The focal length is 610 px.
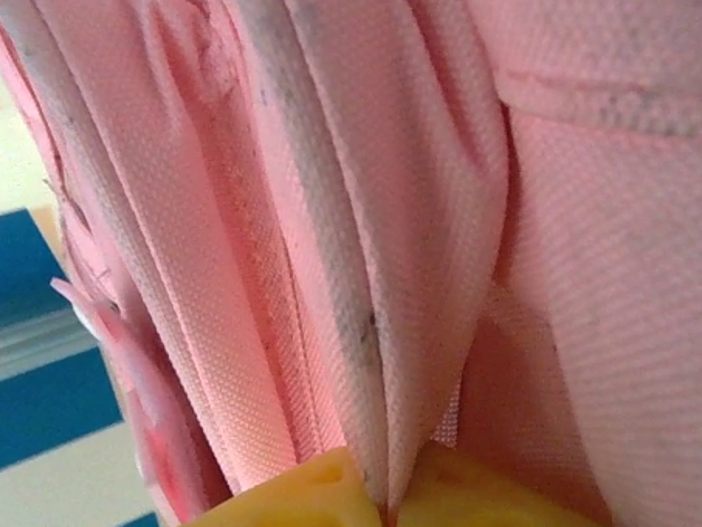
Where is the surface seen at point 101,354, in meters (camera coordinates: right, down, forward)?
(-0.300, 0.109, 0.751)

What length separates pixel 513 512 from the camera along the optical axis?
70mm

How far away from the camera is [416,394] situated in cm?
6.8

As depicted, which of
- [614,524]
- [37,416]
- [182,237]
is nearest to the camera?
[614,524]

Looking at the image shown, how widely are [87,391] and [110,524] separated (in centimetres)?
15.3

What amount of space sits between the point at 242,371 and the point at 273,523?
0.030 m

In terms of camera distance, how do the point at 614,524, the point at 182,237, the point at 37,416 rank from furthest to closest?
the point at 37,416, the point at 182,237, the point at 614,524

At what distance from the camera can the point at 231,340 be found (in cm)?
9.6

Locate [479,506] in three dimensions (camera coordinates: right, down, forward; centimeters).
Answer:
(1.5, 2.9, 7.2)

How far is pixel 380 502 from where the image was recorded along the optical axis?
7.3cm

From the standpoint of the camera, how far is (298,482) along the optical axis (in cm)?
7.9

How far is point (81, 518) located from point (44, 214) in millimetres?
358

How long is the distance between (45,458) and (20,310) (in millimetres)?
168

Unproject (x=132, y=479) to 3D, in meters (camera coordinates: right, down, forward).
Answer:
(-0.249, 0.247, 0.709)

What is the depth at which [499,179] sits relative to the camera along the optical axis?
0.223 feet

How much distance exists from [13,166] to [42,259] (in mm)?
166

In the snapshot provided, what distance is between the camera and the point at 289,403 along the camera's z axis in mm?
98

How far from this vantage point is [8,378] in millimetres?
723

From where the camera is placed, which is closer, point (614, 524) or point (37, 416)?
point (614, 524)

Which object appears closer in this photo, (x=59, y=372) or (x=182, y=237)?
(x=182, y=237)

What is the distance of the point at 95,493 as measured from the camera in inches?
27.40
